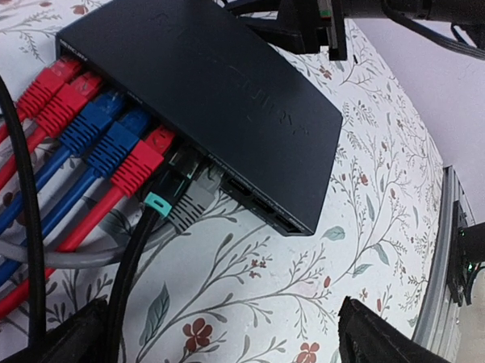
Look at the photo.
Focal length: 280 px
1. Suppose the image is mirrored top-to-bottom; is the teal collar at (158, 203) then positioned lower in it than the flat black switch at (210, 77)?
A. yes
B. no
B
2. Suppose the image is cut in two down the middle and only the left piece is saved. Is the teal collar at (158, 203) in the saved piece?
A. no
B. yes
B
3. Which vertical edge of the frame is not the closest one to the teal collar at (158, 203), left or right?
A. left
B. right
B
